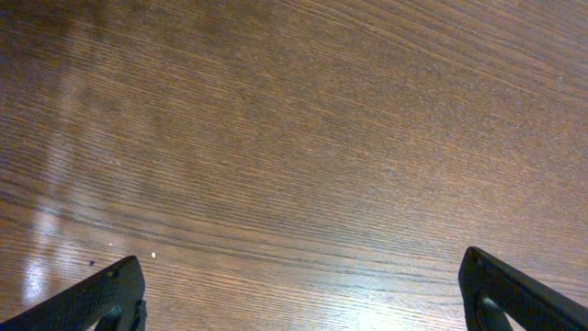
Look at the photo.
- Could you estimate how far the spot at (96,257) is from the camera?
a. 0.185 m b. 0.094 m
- a
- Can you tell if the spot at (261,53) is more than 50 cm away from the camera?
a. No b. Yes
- a
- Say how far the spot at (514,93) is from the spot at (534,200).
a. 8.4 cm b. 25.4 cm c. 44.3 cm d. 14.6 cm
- a
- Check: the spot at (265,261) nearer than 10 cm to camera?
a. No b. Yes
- a
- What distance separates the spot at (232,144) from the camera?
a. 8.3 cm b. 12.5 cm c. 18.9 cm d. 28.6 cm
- c
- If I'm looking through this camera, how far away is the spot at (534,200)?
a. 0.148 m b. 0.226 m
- b
